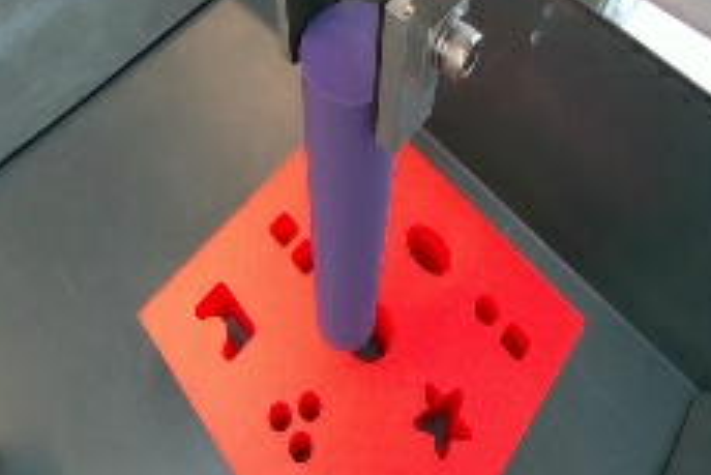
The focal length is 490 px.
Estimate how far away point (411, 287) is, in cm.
35.7
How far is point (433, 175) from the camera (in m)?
0.398
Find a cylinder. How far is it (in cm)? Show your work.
Location: (349, 187)
Opposite edges: (307, 179), (394, 173)
Apparent span = sqrt((394 - 307)^2 + (179 - 173)^2) = 87 px
Actual span: about 3.1 cm
Distance = focal length * actual span / apparent span = 490 * 3.1 / 87 = 17.5 cm
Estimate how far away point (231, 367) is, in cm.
32.9
